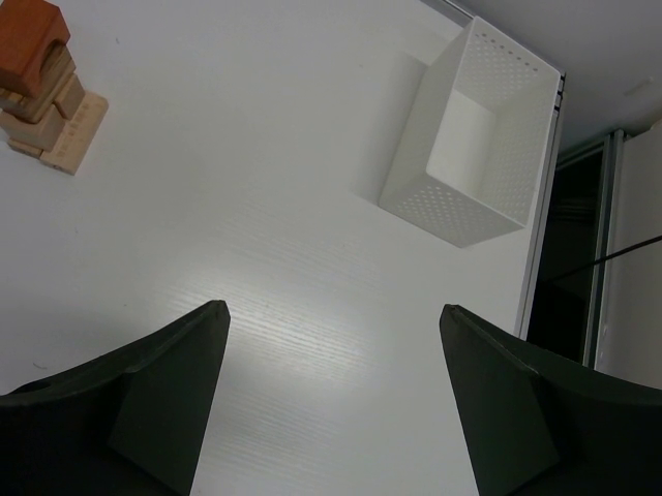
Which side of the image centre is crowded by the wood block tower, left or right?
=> left
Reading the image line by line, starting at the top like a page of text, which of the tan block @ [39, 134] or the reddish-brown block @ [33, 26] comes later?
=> the tan block
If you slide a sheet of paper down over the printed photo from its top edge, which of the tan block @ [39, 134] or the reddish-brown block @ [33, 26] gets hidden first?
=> the reddish-brown block
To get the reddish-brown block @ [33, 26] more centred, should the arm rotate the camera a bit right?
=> no
